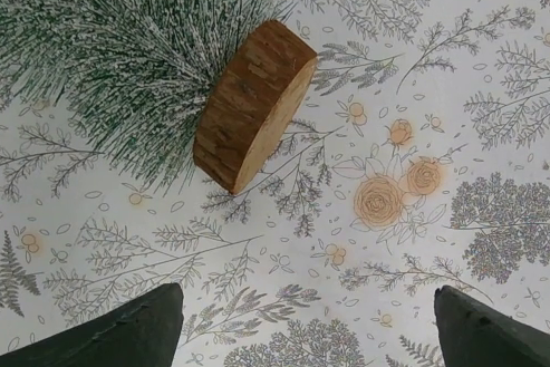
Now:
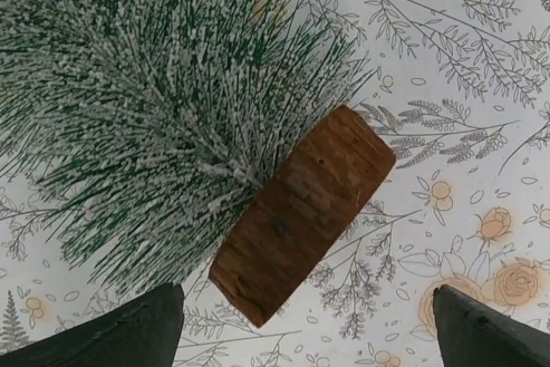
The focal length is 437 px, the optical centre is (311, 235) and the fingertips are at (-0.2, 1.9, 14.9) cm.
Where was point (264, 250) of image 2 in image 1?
[236, 103]
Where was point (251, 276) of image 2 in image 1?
[228, 125]
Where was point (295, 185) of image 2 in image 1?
[251, 57]
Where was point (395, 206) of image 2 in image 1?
[324, 125]
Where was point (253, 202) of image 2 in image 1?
[223, 73]
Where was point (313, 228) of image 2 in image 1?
[266, 84]
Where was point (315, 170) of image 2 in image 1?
[263, 48]
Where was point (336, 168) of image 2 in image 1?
[277, 48]
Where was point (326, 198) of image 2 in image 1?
[273, 65]
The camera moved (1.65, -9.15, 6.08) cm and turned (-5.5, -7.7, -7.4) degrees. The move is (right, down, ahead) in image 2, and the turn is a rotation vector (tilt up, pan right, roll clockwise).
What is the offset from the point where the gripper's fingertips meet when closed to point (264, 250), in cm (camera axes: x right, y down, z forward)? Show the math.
Same point in image 1: (236, 103)
Lens distortion: small
With the camera's turn undone = (236, 103) rotated by (5.5, 7.7, 7.4) degrees = (314, 53)
Disparity in y = 53 - 250 = -197 px
Pixels from centre = 53 - 235 = -182 px
Depth = (focal length * move down - pixels from centre * move ahead) / disparity = (437 * (-9.15) - (-182) * 6.08) / (-197) = (-3998.55 - (-1106.56)) / (-197) = -2891.99 / (-197) = 14.7 cm
Right of the camera = (x - centre x) * depth / focal length = (264 - 311) * 14.7 / 437 = -1.6 cm
Down from the camera = (y - centre y) * depth / focal length = (250 - 235) * 14.7 / 437 = 0.5 cm
Offset = (right, down, depth) - fingertips = (-1.6, 0.5, 14.7) - (-0.2, 1.9, 14.9) = (-1.4, -1.4, -0.2) cm
Would the fingertips close on that exact spot? maybe
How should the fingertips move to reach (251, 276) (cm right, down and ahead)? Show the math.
Same point in image 1: (228, 125)
Lens distortion: small
With the camera's turn undone = (228, 125) rotated by (5.5, 7.7, 7.4) degrees = (304, 75)
Disparity in y = 75 - 276 = -201 px
Pixels from centre = 75 - 235 = -160 px
Depth = (focal length * move down - pixels from centre * move ahead) / disparity = (437 * (-9.15) - (-160) * 6.08) / (-201) = (-3998.55 - (-972.8)) / (-201) = -3025.75 / (-201) = 15.1 cm
Right of the camera = (x - centre x) * depth / focal length = (251 - 311) * 15.1 / 437 = -2.1 cm
Down from the camera = (y - centre y) * depth / focal length = (276 - 235) * 15.1 / 437 = 1.4 cm
Offset = (right, down, depth) - fingertips = (-2.1, 1.4, 15.1) - (-0.2, 1.9, 14.9) = (-1.9, -0.5, 0.2) cm
Would the fingertips close on that exact spot? yes
